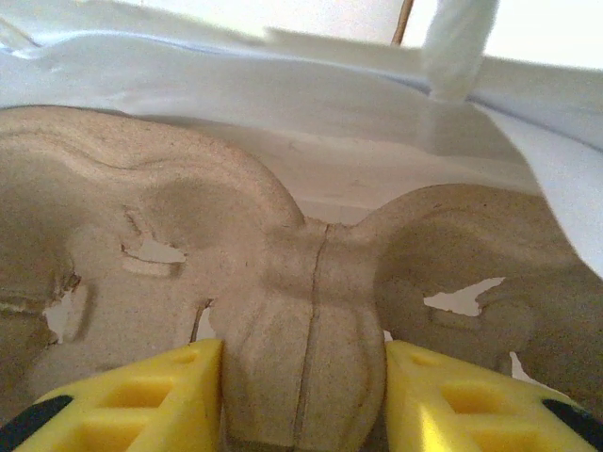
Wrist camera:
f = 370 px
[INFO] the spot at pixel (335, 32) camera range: 12.2 inches
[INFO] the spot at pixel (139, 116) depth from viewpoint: 3.4 inches
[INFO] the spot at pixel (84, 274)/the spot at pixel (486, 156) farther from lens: the spot at pixel (84, 274)
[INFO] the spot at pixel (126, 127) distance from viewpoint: 3.3 inches
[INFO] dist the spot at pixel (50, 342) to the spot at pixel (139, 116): 2.9 inches
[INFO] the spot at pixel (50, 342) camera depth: 4.2 inches
